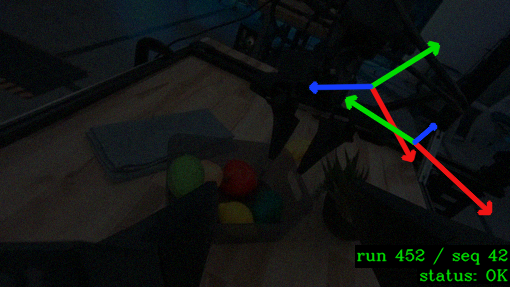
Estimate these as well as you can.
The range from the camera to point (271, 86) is 35 cm.
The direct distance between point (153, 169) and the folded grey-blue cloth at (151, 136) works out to 7 cm.
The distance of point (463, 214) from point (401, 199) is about 291 cm.
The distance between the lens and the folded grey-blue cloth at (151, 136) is 45 cm.
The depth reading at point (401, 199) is 8 cm.
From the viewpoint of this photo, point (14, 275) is 4 cm away.
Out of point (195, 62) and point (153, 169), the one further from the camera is point (195, 62).
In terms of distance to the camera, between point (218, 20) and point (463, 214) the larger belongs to point (218, 20).
